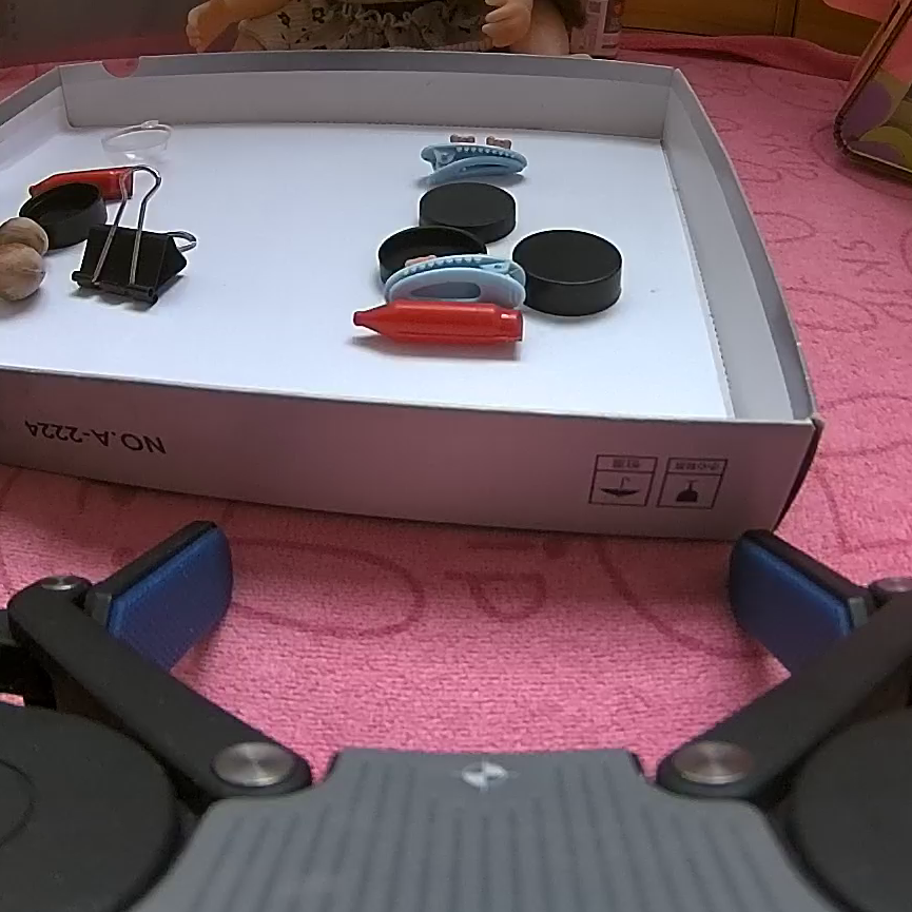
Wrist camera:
Across, is the black puck at (575, 274) bigger than 1 cm? Reply YES or NO. YES
Which of the blue hair clip at (481, 279) and the black round cap at (71, 208) is at the front, depth-wise? blue hair clip
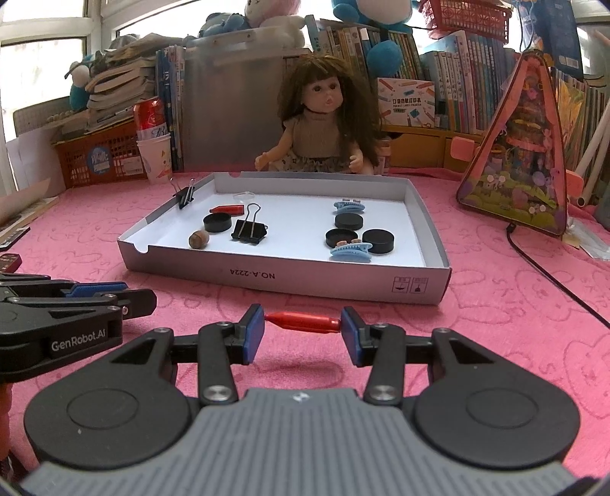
Which of the blue hair clip at (358, 250) and the black round cap at (344, 221) is at the front, depth-wise? blue hair clip
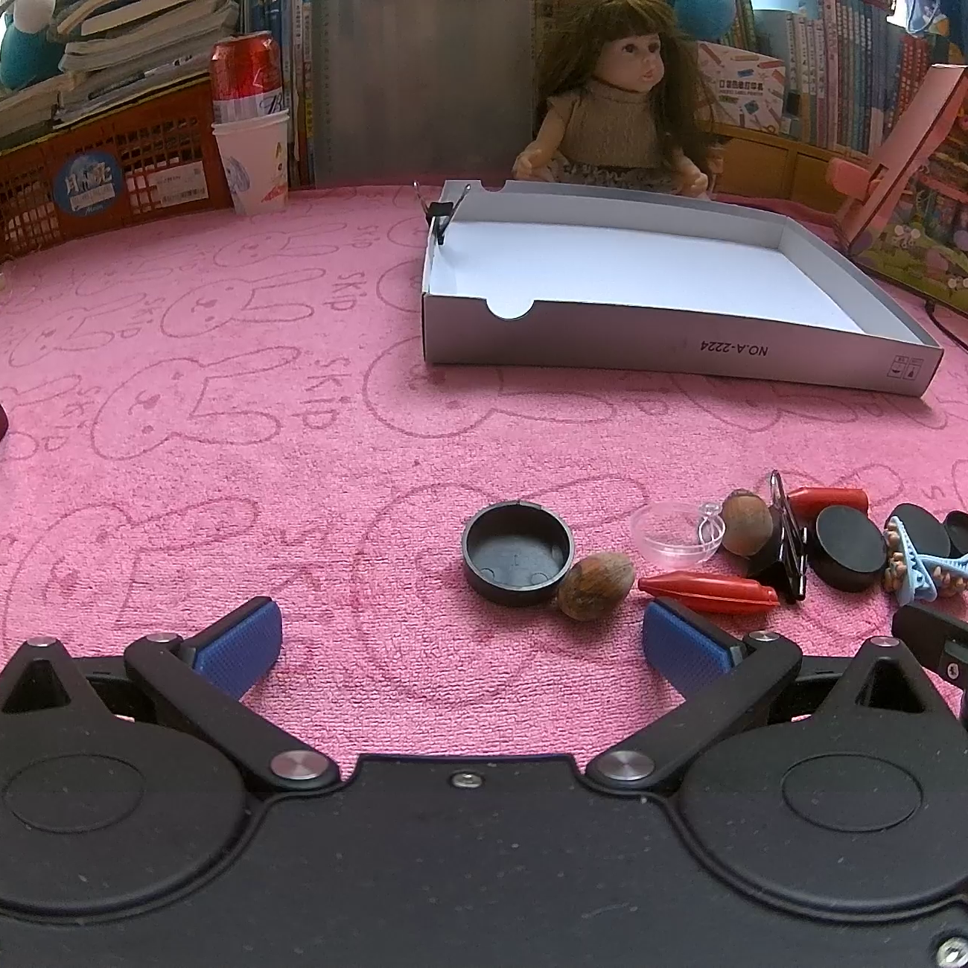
Which of the pink bunny-print cloth and the black binder clip at (441, 213) is at the front, depth-wise? pink bunny-print cloth
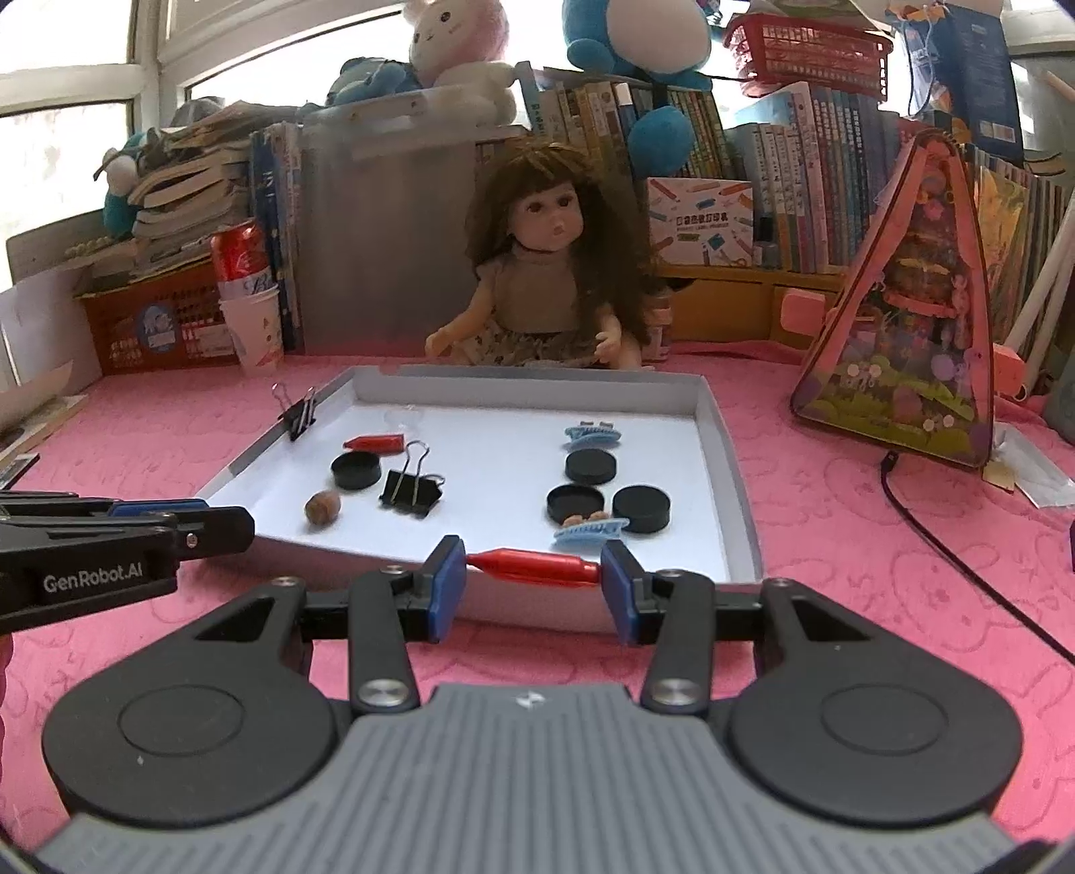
Which of the blue hair clip at (588, 432) and the black puck at (643, 505) is at the front, depth-wise? black puck
